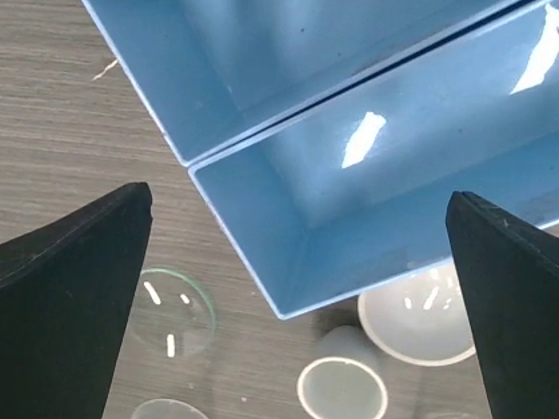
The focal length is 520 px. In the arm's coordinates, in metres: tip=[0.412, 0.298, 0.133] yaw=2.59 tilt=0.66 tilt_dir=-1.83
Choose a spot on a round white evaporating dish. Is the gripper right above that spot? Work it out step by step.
Round white evaporating dish: pixel (415, 315)
Going straight down, the gripper lands at: (351, 124)
Error right in the picture ~ 0.036 m
Error up in the picture ~ -0.095 m
Picture right, in the arm's axes = (cos(yaw), sin(yaw)) = (cos(2.59), sin(2.59)) = (-0.852, 0.524)
Picture up, in the arm's axes = (-sin(yaw), cos(yaw)) = (-0.524, -0.852)
Move = error right * picture right + error up * picture up = 0.036 * (-0.852, 0.524) + (-0.095) * (-0.524, -0.852) = (0.019, 0.100) m
Target = tip + move = (0.412, 0.298) + (0.019, 0.100) = (0.431, 0.398) m
Length of the move = sqrt(0.019**2 + 0.100**2) = 0.102 m
Lined up (within 0.02 m)? 0.102 >= 0.02, so no
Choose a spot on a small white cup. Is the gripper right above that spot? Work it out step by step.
Small white cup: pixel (340, 386)
Going straight down, the gripper lands at: (351, 124)
Error right in the picture ~ 0.000 m
Error up in the picture ~ -0.136 m
Picture right, in the arm's axes = (cos(yaw), sin(yaw)) = (cos(2.59), sin(2.59)) = (-0.852, 0.524)
Picture up, in the arm's axes = (-sin(yaw), cos(yaw)) = (-0.524, -0.852)
Move = error right * picture right + error up * picture up = 0.000 * (-0.852, 0.524) + (-0.136) * (-0.524, -0.852) = (0.071, 0.116) m
Target = tip + move = (0.412, 0.298) + (0.071, 0.116) = (0.483, 0.414) m
Length of the move = sqrt(0.071**2 + 0.116**2) = 0.136 m
Lined up (within 0.02 m)? 0.136 >= 0.02, so no
